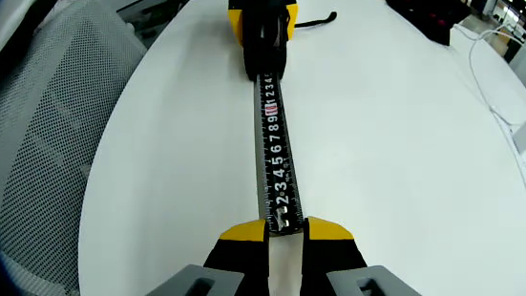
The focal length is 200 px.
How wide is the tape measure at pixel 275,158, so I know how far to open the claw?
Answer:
25 mm
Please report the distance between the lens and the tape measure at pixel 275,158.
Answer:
145 mm
